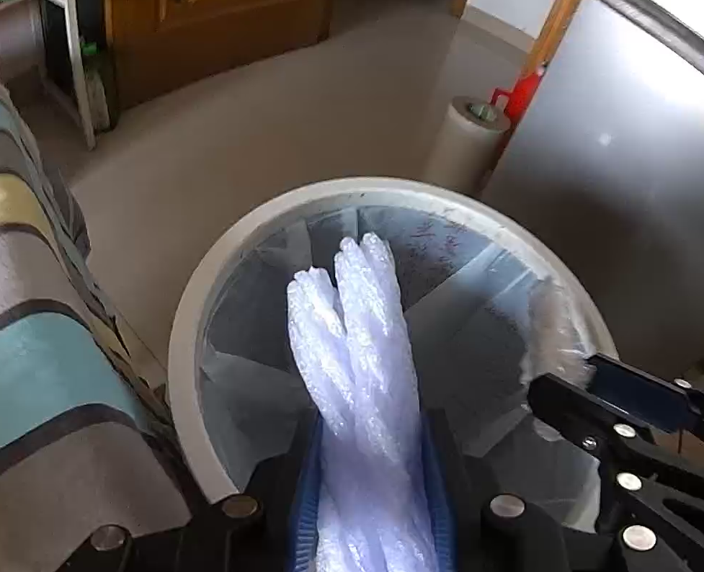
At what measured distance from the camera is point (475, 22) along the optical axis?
2.069 metres

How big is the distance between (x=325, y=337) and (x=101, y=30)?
1150 millimetres

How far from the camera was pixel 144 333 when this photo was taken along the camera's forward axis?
27.04 inches

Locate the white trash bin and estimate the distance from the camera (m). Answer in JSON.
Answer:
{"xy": [190, 317], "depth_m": 0.196}

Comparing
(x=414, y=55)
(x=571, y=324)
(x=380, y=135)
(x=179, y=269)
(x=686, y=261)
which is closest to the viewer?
(x=571, y=324)

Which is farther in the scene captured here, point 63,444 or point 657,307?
point 657,307

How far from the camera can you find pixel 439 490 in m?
0.083

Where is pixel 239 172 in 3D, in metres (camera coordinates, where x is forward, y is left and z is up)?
(0.965, 0.256, 0.258)

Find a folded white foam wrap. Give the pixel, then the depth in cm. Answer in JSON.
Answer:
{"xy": [370, 454], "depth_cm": 10.4}

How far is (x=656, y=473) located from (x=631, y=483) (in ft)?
0.055

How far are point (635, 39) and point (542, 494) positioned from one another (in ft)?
1.750

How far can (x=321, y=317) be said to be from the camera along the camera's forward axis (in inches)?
4.98

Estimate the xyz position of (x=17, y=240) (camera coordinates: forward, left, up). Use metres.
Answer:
(0.156, 0.149, 0.022)

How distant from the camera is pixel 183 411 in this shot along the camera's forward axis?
16.9 centimetres

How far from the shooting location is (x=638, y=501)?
82 mm

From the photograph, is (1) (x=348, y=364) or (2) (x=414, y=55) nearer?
(1) (x=348, y=364)

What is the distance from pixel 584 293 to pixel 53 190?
1.518 ft

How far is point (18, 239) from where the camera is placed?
0.157m

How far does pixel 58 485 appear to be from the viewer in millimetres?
104
